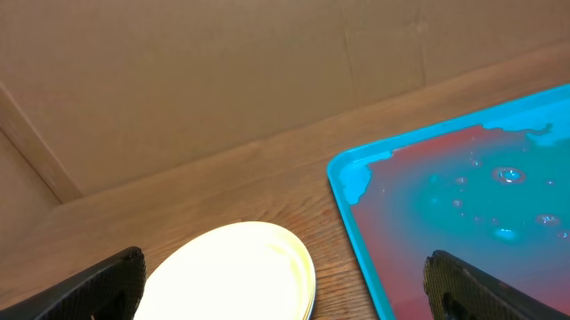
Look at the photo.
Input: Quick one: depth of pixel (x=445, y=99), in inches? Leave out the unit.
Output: 20.7
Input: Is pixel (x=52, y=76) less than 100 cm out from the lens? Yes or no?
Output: Yes
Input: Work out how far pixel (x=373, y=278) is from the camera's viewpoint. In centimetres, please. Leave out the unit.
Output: 25.7
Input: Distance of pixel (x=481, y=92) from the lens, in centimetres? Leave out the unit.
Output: 50.4
